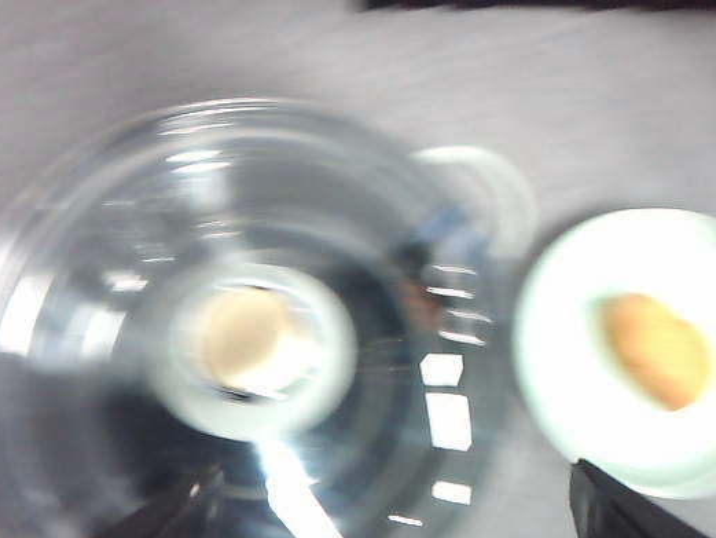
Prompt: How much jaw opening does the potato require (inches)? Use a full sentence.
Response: For the potato, the width is 2.1 in.

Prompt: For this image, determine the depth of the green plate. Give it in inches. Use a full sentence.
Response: Along the camera's viewing axis, the green plate is 18.2 in out.

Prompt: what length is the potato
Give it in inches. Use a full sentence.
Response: Based on the photo, the length of the potato is estimated at 3.5 in.

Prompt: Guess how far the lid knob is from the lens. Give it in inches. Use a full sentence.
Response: Looking through the camera, the lid knob is about 8.9 in away.

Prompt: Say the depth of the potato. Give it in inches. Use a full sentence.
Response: Looking through the camera, the potato is about 16.1 in away.

